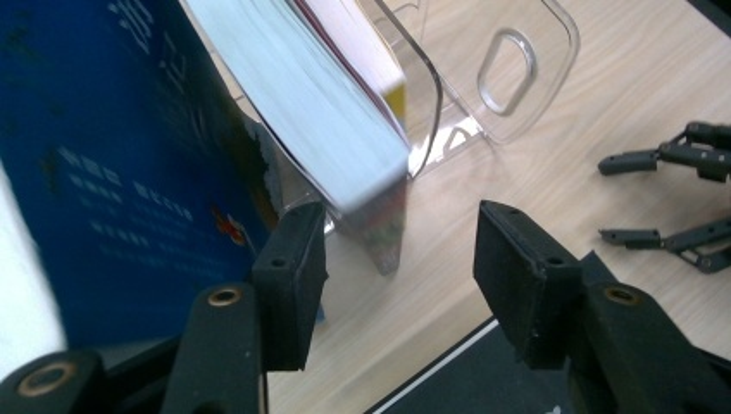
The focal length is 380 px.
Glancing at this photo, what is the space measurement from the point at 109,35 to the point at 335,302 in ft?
0.732

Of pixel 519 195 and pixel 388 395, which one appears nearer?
pixel 388 395

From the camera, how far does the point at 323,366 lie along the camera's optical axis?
0.281 metres

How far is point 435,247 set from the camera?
12.15 inches

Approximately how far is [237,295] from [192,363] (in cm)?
1.7

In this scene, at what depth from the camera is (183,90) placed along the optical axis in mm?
184

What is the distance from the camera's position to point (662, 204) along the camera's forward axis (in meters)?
0.327

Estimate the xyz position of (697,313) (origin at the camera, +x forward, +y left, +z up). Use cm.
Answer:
(30.2, -26.9, -8.6)

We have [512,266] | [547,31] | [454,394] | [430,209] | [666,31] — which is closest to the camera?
[512,266]

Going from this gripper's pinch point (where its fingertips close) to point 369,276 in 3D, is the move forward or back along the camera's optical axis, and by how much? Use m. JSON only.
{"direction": "forward", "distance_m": 0.187}

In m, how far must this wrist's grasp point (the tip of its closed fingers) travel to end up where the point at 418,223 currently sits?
0.203

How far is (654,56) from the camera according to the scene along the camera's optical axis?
367 millimetres

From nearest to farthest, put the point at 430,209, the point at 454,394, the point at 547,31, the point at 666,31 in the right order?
the point at 547,31, the point at 454,394, the point at 430,209, the point at 666,31

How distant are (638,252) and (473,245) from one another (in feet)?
0.464

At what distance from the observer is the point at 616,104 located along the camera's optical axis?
0.352 m

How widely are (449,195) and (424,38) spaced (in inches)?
6.33

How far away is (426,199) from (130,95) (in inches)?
9.23

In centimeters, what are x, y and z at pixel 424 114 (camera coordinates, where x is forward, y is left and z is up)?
(34.1, -5.4, 8.4)

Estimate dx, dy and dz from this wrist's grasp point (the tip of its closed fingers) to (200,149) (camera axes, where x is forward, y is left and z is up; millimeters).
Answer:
(71, 91, 36)

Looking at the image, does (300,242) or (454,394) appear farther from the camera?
(454,394)

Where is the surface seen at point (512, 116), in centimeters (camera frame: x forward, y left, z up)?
(34.3, -13.5, 8.3)

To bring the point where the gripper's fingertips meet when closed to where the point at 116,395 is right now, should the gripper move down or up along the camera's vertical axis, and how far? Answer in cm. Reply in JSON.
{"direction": "down", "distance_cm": 2.3}

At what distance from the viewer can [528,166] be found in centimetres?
33.1

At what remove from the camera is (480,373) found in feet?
0.916

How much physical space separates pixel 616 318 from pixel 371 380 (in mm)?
248

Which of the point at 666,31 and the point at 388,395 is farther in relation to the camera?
the point at 666,31

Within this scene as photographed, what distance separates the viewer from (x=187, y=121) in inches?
6.94
